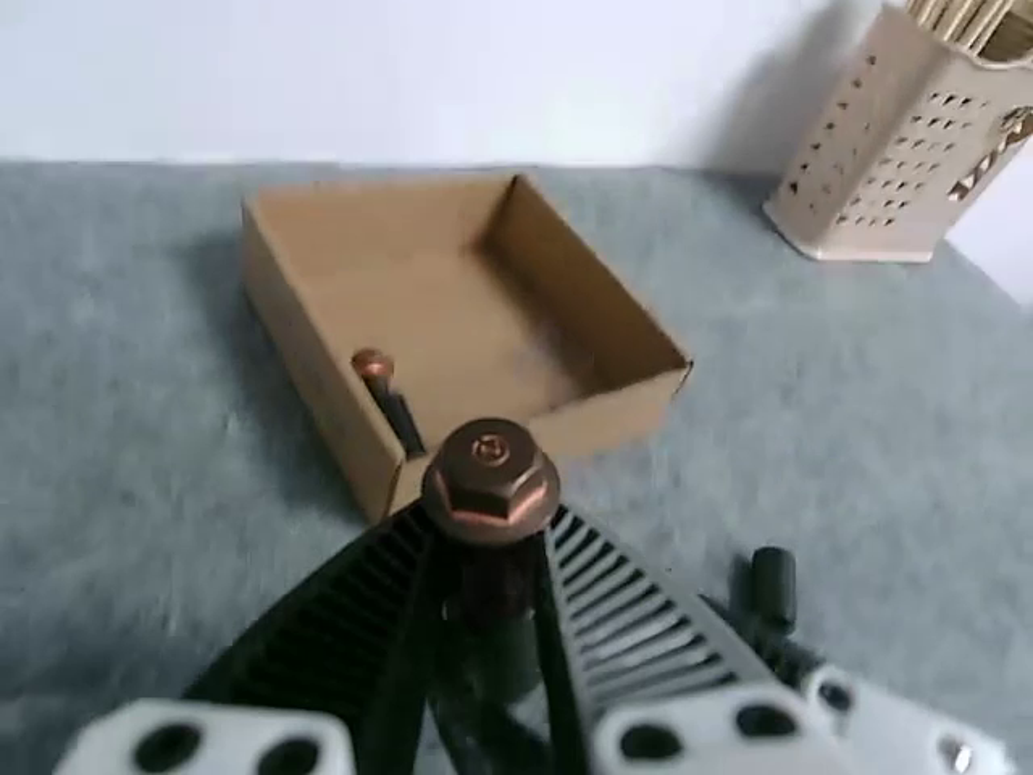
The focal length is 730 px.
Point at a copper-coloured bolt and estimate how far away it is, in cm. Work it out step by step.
Pixel: (488, 472)
Endpoints: (437, 524), (540, 448)
Apparent span = sqrt((540 - 437)^2 + (524 - 448)^2) = 128 px
Actual span ≈ 1.9 cm
Depth = focal length * actual span / apparent span = 730 * 1.9 / 128 = 10.8 cm
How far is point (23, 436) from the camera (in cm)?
26.8
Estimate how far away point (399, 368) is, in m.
0.343
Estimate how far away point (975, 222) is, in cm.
71.9
